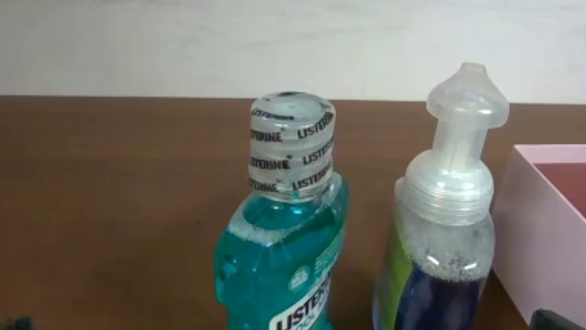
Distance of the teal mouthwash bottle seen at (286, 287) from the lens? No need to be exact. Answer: Looks like 187 millimetres.
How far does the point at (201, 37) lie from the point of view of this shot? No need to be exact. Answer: Approximately 590 millimetres.
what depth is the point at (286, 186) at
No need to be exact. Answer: I'd say 183 millimetres.
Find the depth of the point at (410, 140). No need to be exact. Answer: 547 millimetres from the camera.
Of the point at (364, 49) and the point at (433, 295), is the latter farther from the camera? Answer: No.
